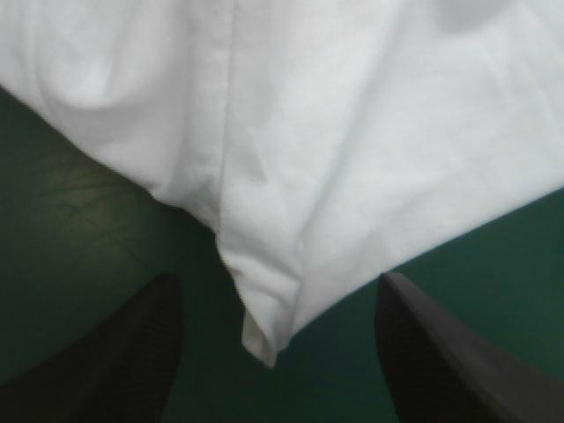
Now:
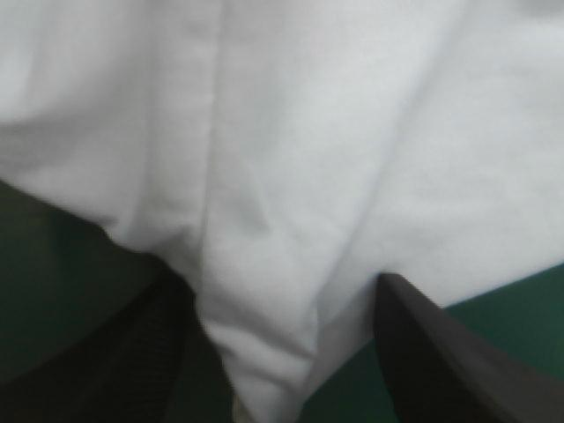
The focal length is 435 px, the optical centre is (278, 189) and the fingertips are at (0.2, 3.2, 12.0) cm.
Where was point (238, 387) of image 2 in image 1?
[246, 300]
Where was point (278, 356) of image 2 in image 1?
[275, 275]
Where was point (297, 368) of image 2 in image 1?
[289, 285]
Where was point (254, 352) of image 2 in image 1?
[257, 272]
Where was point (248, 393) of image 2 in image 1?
[253, 304]
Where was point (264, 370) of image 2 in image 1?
[265, 286]
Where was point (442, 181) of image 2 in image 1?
[398, 155]
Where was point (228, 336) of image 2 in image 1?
[239, 260]
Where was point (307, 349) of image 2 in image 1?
[296, 271]
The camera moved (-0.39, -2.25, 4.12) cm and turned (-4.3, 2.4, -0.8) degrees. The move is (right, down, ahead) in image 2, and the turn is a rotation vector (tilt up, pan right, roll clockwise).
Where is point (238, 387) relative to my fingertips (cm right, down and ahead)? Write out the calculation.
In image 1: (246, 300)
Lens distortion: small
With the camera's turn undone = (246, 300) rotated by (4.3, -2.4, 0.8) degrees = (227, 266)
Parallax in y = 266 − 387 = -121 px
Pixels from centre = 266 − 189 = 77 px
Depth = (focal length × move down − pixels from centre × move ahead) ÷ parallax = (435 × (-2.25) − 77 × 4.12) ÷ (-121) = (-978.75 − 317.24) ÷ (-121) = -1295.99 ÷ (-121) = 10.7 cm
Right of the camera = (x − centre x) × depth ÷ focal length = (238 − 278) × 10.7 ÷ 435 = -1.0 cm
Down from the camera = (y − centre y) × depth ÷ focal length = (387 − 189) × 10.7 ÷ 435 = 4.9 cm
From the fingertips = (right, down, depth) − fingertips = (-1.0, 4.9, 10.7) − (0.2, 3.2, 12.0) = (-1.2, 1.7, -1.3) cm
Between the fingers? maybe
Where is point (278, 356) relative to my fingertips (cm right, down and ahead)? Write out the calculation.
In image 1: (275, 275)
Lens distortion: small
With the camera's turn undone = (275, 275) rotated by (4.3, -2.4, 0.8) degrees = (256, 241)
Parallax in y = 241 − 356 = -115 px
Pixels from centre = 241 − 189 = 52 px
Depth = (focal length × move down − pixels from centre × move ahead) ÷ parallax = (435 × (-2.25) − 52 × 4.12) ÷ (-115) = (-978.75 − 214.24) ÷ (-115) = -1192.99 ÷ (-115) = 10.4 cm
Right of the camera = (x − centre x) × depth ÷ focal length = (278 − 278) × 10.4 ÷ 435 = 0.0 cm
Down from the camera = (y − centre y) × depth ÷ focal length = (356 − 189) × 10.4 ÷ 435 = 4.0 cm
From the fingertips = (right, down, depth) − fingertips = (0.0, 4.0, 10.4) − (0.2, 3.2, 12.0) = (-0.2, 0.8, -1.6) cm
Between the fingers? yes
